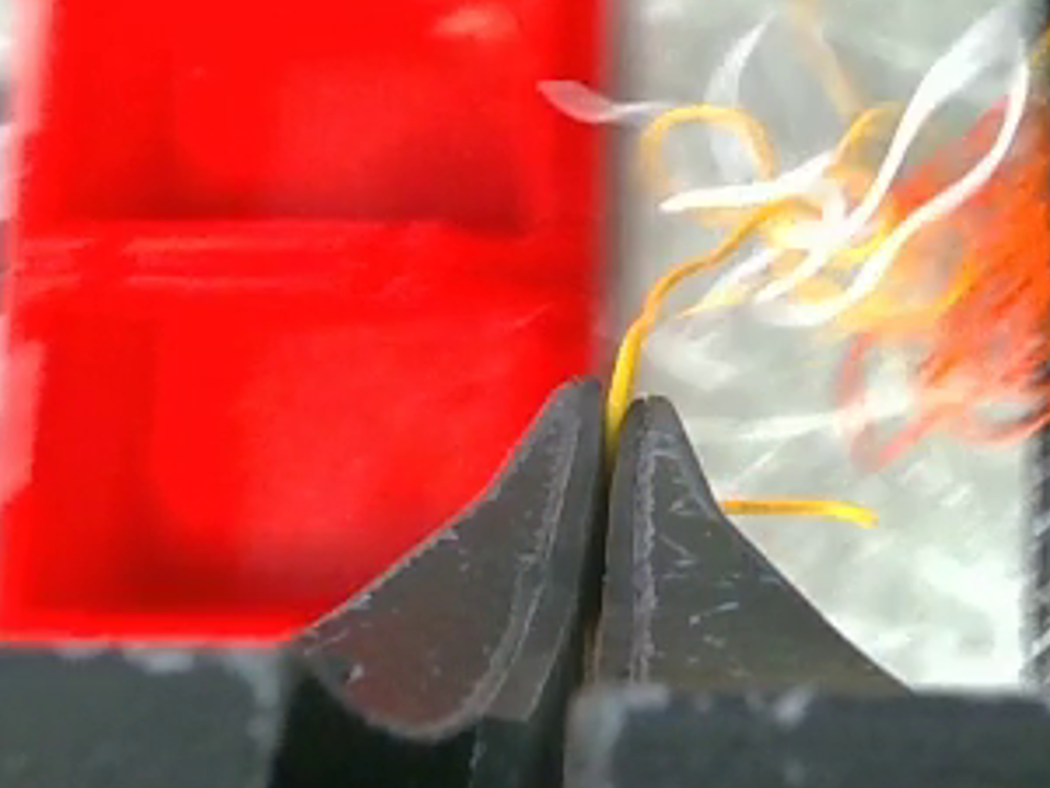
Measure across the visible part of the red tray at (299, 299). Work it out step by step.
True span ≈ 18.4 cm
Opposite edges: (7, 253), (598, 268)
Span in the image = sqrt((598 - 7)^2 + (268 - 253)^2) = 591 px
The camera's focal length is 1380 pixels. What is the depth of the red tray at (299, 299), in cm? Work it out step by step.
Depth = focal length * true span / span in the image = 1380 * 18.4 / 591 = 43.0 cm
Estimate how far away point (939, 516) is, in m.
0.45
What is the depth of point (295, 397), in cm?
48.2
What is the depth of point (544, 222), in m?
0.44
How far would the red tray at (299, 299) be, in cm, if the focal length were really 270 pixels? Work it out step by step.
Depth = focal length * true span / span in the image = 270 * 18.4 / 591 = 8.4 cm
